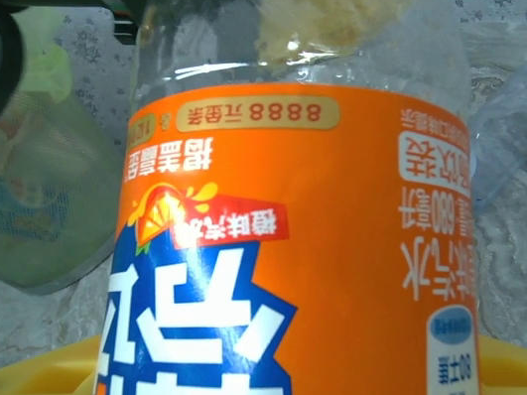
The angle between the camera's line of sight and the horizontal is 40°.
